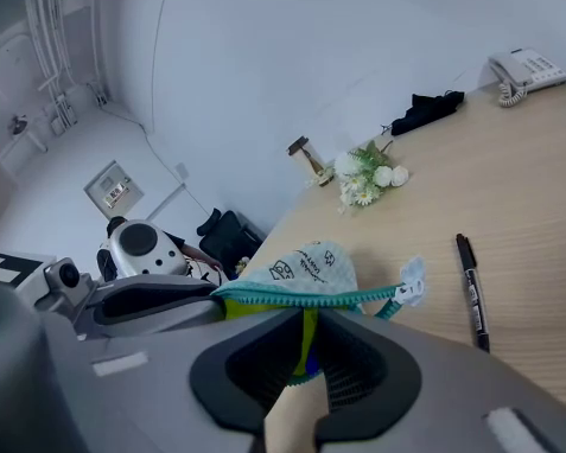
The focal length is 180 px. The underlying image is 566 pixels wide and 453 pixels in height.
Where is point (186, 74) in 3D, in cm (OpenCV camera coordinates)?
(-65.3, -95.3, 89.1)

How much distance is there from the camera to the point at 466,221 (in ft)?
0.505

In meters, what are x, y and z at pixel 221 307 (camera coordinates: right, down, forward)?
(-0.045, 0.057, 0.121)

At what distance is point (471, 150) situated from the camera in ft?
0.663

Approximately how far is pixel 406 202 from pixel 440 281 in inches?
6.55

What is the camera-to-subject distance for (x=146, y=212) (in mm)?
1815

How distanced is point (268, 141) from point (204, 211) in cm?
149.3

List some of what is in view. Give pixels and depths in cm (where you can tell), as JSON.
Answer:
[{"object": "dark cloth", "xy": [426, 108], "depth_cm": 37.6}, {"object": "phone", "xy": [528, 72]}, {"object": "pen", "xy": [472, 291], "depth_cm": 10.4}]

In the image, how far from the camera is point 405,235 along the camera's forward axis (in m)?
0.224

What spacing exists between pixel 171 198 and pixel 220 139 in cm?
116.9

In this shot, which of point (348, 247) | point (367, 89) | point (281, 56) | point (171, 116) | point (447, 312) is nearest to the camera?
point (447, 312)

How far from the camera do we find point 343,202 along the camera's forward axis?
413mm

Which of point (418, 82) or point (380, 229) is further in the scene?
point (418, 82)

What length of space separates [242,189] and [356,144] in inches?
42.85

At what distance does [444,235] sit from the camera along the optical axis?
171 millimetres

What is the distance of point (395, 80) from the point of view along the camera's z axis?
426mm

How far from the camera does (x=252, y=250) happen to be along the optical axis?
1.842 meters

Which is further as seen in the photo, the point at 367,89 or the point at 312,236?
the point at 367,89
